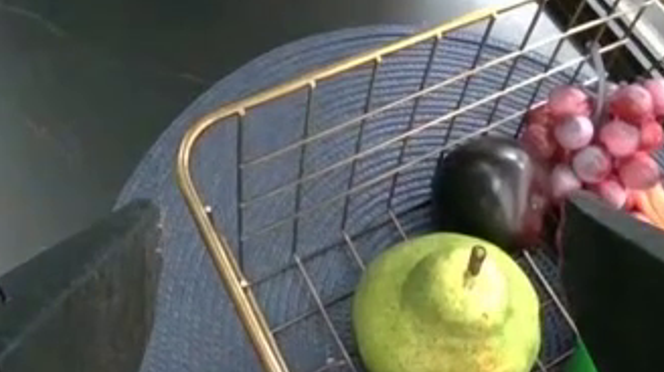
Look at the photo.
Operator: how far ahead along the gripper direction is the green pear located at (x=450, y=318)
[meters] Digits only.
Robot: 0.105
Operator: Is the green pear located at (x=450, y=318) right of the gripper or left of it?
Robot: right
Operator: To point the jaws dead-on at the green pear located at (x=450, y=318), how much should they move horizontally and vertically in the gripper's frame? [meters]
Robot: 0.040 right, 0.097 down
